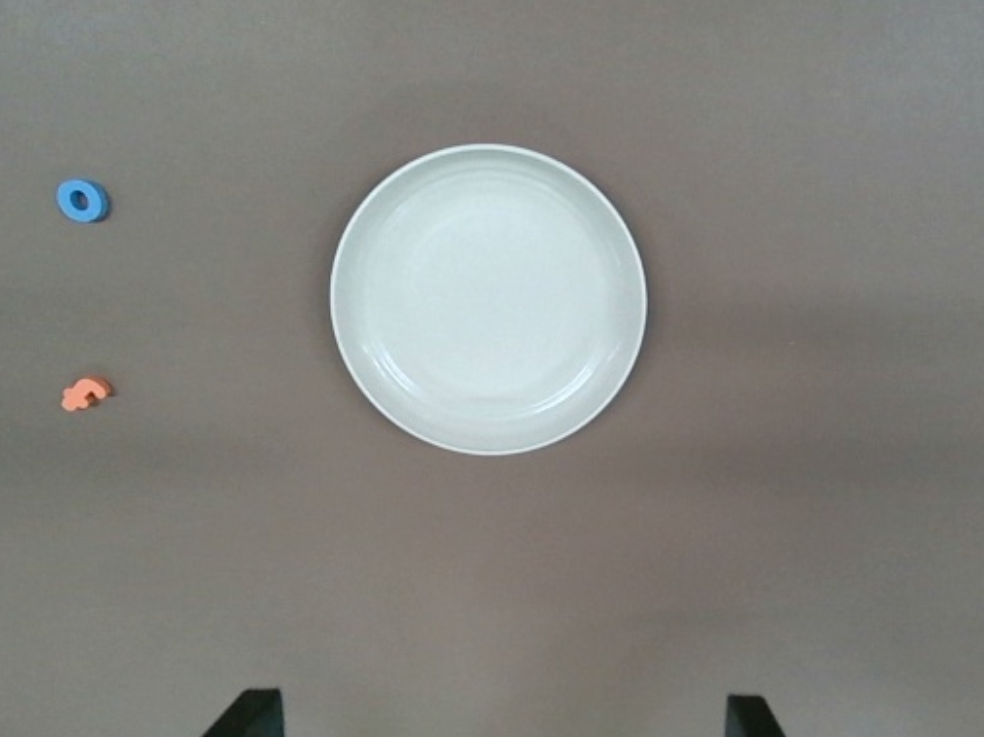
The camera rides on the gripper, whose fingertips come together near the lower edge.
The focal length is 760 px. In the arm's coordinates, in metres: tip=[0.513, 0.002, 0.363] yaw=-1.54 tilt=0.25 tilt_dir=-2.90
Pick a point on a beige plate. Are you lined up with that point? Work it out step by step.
Beige plate: pixel (489, 298)
Where the gripper would land: (508, 335)
Error right in the image ~ -0.012 m
Error up in the image ~ 0.025 m
Image right, in the arm's axes = (cos(yaw), sin(yaw)) = (cos(-1.54), sin(-1.54)) = (0.031, -1.000)
Image up, in the arm's axes = (-sin(yaw), cos(yaw)) = (1.000, 0.031)
Move = error right * image right + error up * image up = -0.012 * (0.031, -1.000) + 0.025 * (1.000, 0.031) = (0.025, 0.013) m
Goal = tip + move = (0.513, 0.002) + (0.025, 0.013) = (0.538, 0.015) m
Distance to move = sqrt(0.025**2 + 0.013**2) = 0.028 m
Lined up (within 0.02 m)? 0.028 >= 0.02, so no
